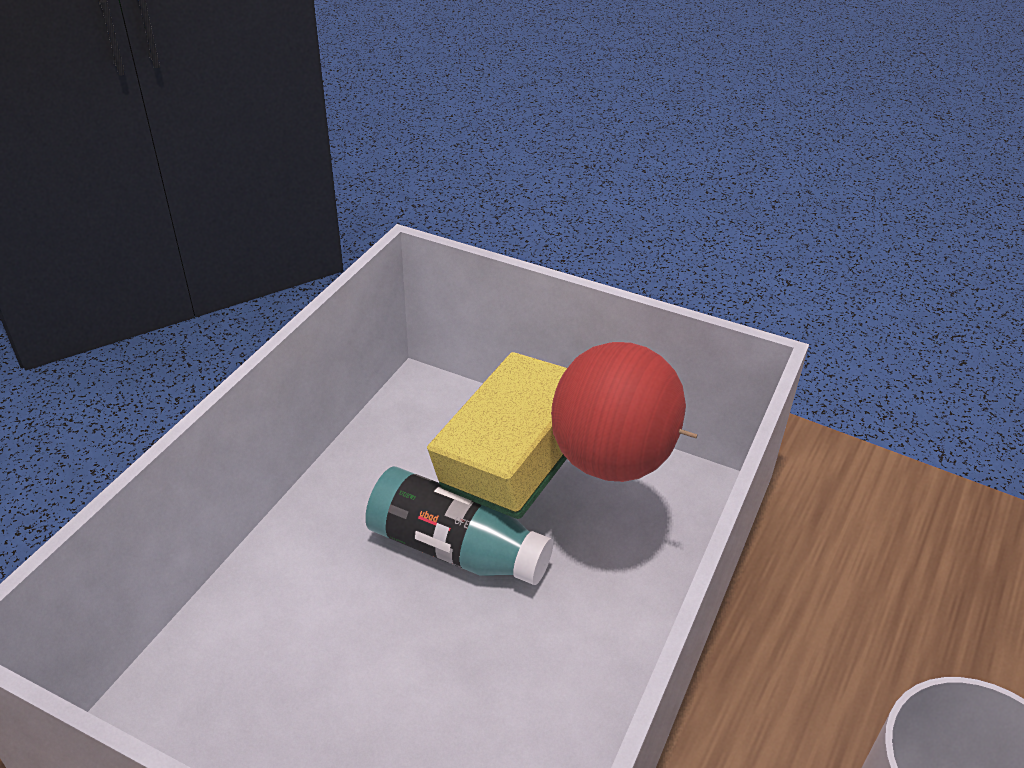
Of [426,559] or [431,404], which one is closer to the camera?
[426,559]

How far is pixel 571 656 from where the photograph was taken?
1.885 feet

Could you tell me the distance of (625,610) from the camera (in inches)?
23.62

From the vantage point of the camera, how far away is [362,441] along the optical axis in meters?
0.706

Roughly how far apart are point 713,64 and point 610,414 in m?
2.848

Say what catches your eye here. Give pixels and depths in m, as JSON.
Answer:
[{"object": "sponge", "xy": [502, 438], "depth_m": 0.583}]

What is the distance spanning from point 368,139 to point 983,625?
2.341 m

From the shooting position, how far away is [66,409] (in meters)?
1.846

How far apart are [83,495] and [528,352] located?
1244mm

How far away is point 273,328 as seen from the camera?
2046 mm

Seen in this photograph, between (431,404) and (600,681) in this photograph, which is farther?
(431,404)

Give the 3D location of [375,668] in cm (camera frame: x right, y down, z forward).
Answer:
(-7.9, 16.4, 56.6)

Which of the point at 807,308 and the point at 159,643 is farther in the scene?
the point at 807,308

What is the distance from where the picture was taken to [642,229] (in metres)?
2.368

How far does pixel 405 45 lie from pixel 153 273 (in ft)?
5.093

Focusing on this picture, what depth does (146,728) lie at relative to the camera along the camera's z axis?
1.754 ft

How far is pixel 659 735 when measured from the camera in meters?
0.480

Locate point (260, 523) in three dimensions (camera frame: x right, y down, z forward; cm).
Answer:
(-16.6, 9.2, 64.6)
